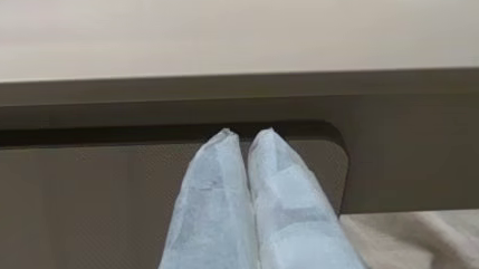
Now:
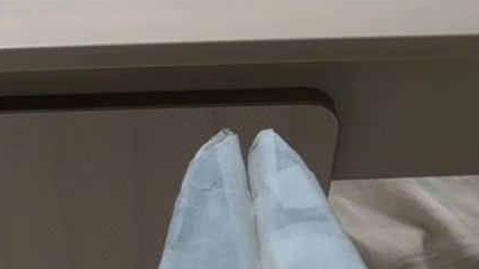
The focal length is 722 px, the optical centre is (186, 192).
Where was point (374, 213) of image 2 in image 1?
[381, 235]
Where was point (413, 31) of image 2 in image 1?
[429, 63]
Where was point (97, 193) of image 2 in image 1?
[92, 231]
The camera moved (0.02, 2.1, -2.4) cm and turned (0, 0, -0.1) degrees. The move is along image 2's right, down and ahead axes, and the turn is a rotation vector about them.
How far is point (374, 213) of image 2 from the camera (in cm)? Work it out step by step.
Match in image 1: (381, 235)
Lens distortion: small
Corrected for the turn = (381, 235) rotated by (0, 0, 0.1) degrees = (381, 235)
Parallax in y = 235 - 213 = 22 px
Pixels from centre = 235 - 192 = 43 px
Depth = (focal length * move down - pixels from centre * move ahead) / parallax = (722 * 2.1 - 43 * (-2.4)) / 22 = (1516.2 - (-103.2)) / 22 = 1619.4 / 22 = 73.6 cm
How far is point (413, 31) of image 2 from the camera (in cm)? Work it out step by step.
Match in image 1: (429, 63)
Lens distortion: small
Corrected for the turn = (429, 63) rotated by (0, 0, 0.1) degrees = (429, 63)
Parallax in y = 63 - 31 = 32 px
Pixels from centre = 63 - 192 = -129 px
Depth = (focal length * move down - pixels from centre * move ahead) / parallax = (722 * 2.1 - (-129) * (-2.4)) / 32 = (1516.2 - 309.6) / 32 = 1206.6 / 32 = 37.7 cm
